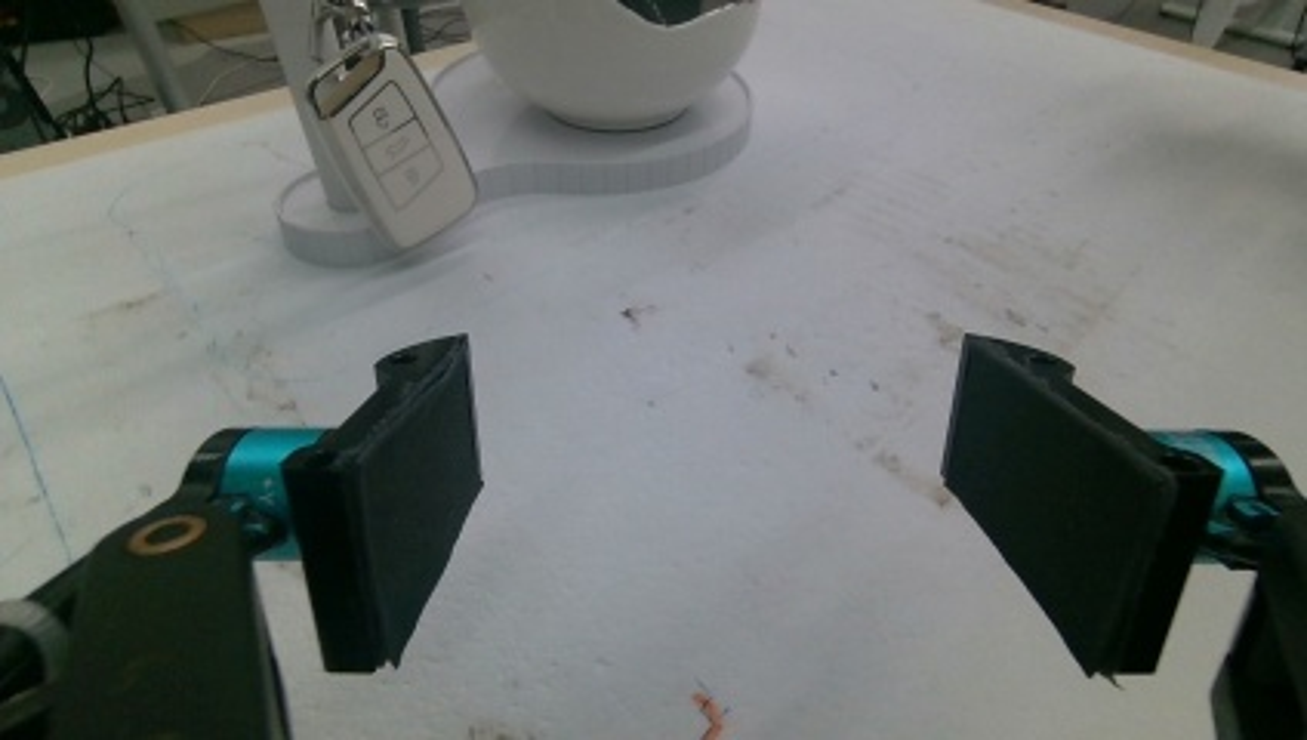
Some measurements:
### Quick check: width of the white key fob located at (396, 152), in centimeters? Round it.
4 centimeters

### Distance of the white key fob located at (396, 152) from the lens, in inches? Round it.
9 inches

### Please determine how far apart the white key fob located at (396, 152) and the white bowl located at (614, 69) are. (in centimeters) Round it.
10 centimeters

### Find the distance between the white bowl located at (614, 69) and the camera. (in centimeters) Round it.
28 centimeters

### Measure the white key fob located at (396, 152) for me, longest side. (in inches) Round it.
3 inches

